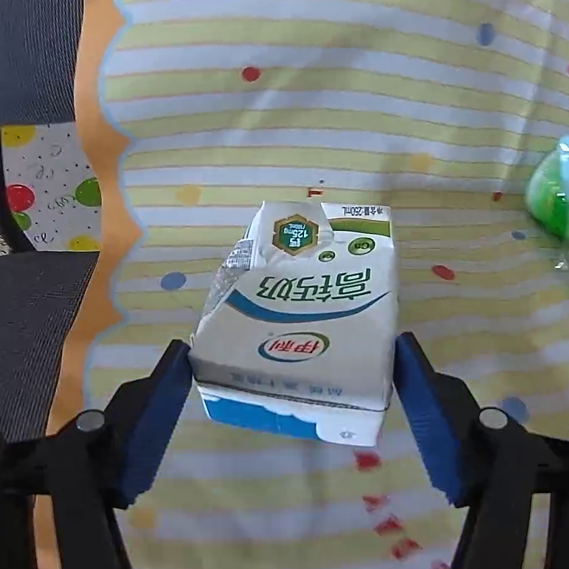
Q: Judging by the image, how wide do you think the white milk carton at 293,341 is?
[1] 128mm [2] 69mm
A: [2]
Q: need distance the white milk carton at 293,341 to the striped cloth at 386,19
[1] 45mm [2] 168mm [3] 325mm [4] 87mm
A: [2]
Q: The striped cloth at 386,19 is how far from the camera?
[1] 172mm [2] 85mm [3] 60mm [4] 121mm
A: [1]
